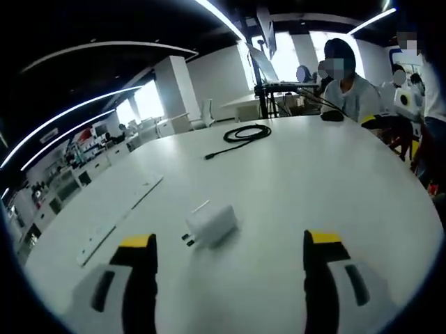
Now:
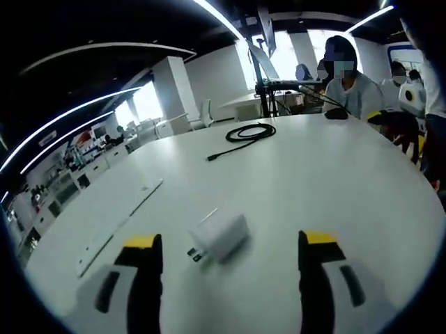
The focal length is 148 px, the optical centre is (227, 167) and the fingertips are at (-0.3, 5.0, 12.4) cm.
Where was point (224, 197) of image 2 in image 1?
[218, 193]
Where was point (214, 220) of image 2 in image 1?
[206, 210]
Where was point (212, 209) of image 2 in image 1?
[205, 201]
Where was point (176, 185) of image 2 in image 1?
[177, 182]
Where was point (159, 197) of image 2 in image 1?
[159, 192]
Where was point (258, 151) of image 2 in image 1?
[254, 151]
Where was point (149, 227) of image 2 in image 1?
[149, 220]
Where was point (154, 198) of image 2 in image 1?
[155, 193]
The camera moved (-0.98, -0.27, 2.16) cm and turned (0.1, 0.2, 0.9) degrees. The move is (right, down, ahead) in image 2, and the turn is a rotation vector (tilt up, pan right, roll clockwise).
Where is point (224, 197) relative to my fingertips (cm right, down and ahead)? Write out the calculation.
Match in image 1: (218, 193)
Lens distortion: small
Corrected for the turn = (218, 193) rotated by (-0.1, -0.2, -0.9) degrees = (218, 193)
Parallax in x = 218 - 224 = -6 px, too small to triangulate
Estimated depth: about 21.8 cm
Right of the camera: about -0.4 cm
Down from the camera: about 4.6 cm
From the fingertips = (right, down, depth) - fingertips = (-0.4, 4.6, 21.8) - (-0.3, 5.0, 12.4) = (-0.1, -0.4, 9.4) cm
Between the fingers? no
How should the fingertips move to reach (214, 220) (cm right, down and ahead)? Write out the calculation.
Match in image 1: (206, 210)
Lens distortion: small
Corrected for the turn = (206, 210) rotated by (-0.1, -0.2, -0.9) degrees = (206, 211)
Parallax in y = 211 - 220 = -9 px, too small to triangulate
Estimated depth: about 13.0 cm
Right of the camera: about -1.2 cm
Down from the camera: about 5.0 cm
From the fingertips = (right, down, depth) - fingertips = (-1.2, 5.0, 13.0) - (-0.3, 5.0, 12.4) = (-0.9, 0.0, 0.6) cm
Between the fingers? maybe
